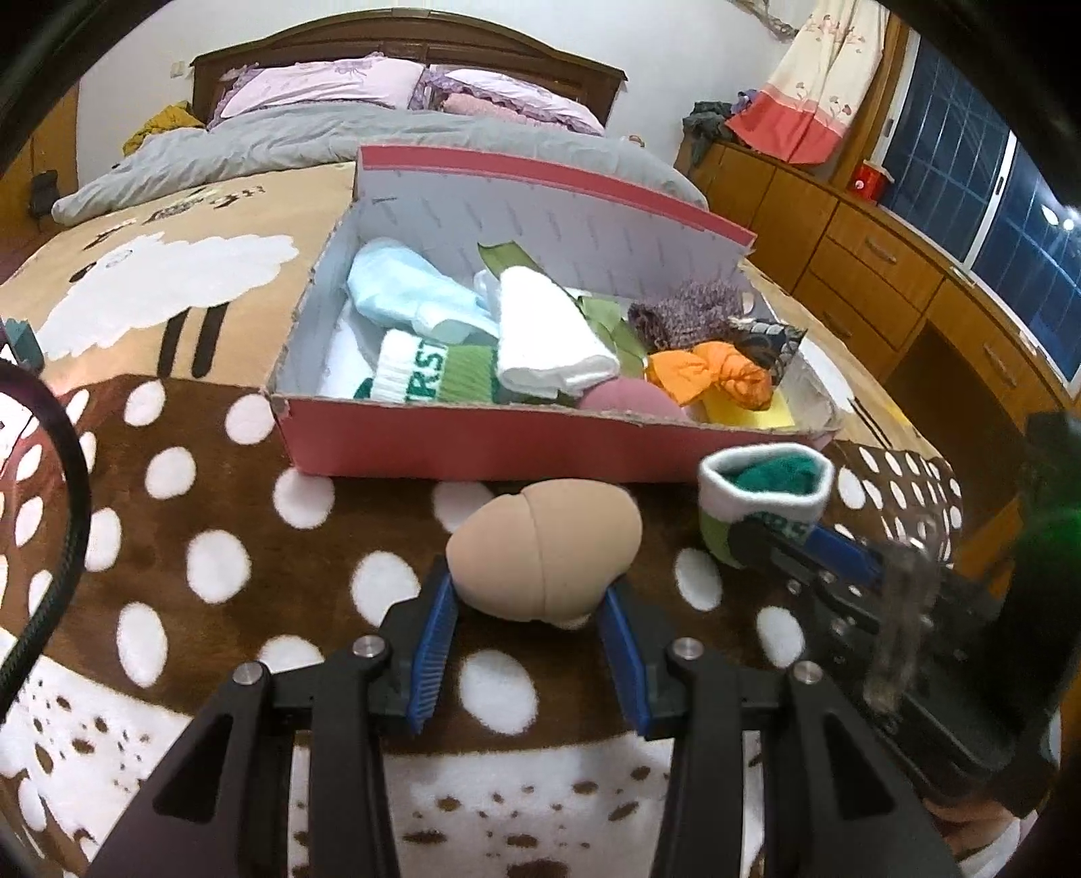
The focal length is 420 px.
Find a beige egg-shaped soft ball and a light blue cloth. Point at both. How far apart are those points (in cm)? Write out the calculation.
Beige egg-shaped soft ball: pixel (544, 551), depth: about 10.0 cm
Light blue cloth: pixel (405, 293), depth: about 17.7 cm
Difference in the image plane: about 11.7 cm
Depth difference = 17.7 - 10.0 = 7.7 cm
Total distance = sqrt(difference in the image plane^2 + depth difference^2) = sqrt(11.7^2 + 7.7^2) = 14.0 cm
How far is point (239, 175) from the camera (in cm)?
52.7
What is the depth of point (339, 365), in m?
0.190
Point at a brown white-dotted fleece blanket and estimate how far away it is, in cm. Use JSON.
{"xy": [202, 512], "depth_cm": 12.6}
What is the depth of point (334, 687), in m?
0.064
